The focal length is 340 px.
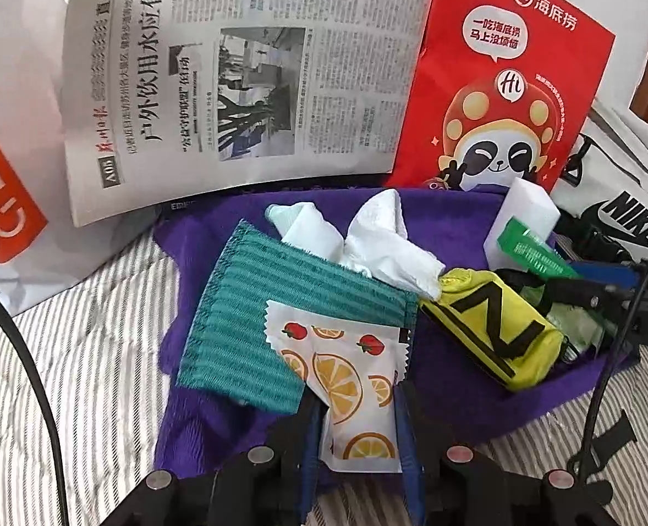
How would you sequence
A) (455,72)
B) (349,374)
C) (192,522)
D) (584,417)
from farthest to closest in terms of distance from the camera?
(455,72) → (584,417) → (349,374) → (192,522)

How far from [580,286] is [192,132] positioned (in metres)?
0.276

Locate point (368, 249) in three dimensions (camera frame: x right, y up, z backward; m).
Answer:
(0.031, 0.010, -0.234)

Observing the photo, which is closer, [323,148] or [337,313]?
[337,313]

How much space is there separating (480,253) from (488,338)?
0.402 ft

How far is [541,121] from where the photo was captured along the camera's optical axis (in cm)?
27.7

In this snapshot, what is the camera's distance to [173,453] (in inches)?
4.71

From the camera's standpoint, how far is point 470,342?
194mm

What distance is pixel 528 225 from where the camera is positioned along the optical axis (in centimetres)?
22.6

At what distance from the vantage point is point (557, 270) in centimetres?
18.8

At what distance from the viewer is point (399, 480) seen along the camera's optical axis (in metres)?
0.150

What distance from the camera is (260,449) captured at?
0.074 metres

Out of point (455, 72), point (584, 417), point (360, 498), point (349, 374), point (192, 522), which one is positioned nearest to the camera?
point (192, 522)

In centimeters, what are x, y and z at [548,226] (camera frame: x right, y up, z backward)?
(17.2, 3.4, -22.0)

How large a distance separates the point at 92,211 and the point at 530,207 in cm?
30.2

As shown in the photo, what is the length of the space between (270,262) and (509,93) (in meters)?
0.273

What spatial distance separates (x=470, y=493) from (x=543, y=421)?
7.10 inches

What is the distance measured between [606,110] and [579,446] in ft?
1.216

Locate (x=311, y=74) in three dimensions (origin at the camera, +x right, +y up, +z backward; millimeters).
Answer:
(-12, 143, -227)

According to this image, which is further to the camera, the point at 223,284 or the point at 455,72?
the point at 455,72

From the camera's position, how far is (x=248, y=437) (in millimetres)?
144

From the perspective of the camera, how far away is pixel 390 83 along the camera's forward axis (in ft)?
0.801
